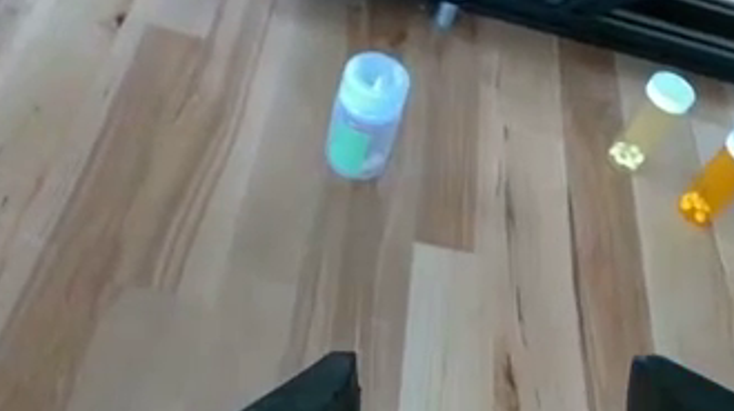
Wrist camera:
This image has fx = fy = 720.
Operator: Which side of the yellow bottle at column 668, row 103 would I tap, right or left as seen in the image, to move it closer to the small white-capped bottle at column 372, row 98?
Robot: right
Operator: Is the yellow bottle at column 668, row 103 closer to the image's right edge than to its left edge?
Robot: yes
